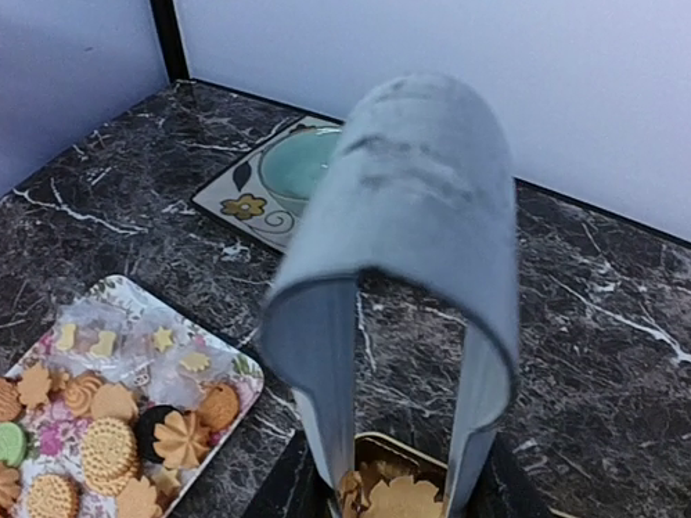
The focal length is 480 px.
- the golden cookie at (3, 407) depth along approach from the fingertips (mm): 121
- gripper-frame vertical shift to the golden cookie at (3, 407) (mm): 186 down
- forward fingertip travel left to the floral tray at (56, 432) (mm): 120
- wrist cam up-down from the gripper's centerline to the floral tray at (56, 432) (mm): 199 down
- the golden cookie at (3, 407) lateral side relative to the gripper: left
